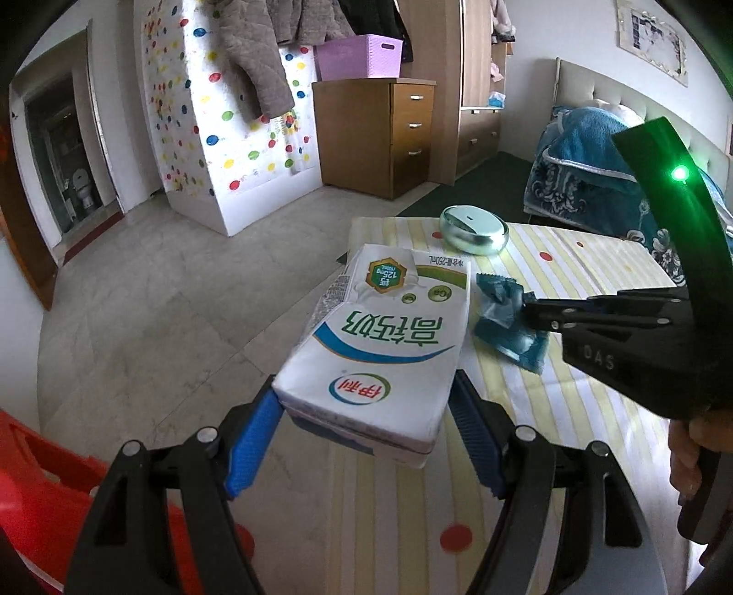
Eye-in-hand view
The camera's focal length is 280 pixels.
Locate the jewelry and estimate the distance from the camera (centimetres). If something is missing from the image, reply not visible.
not visible
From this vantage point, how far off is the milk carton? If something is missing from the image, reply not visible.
10.9 cm or so.
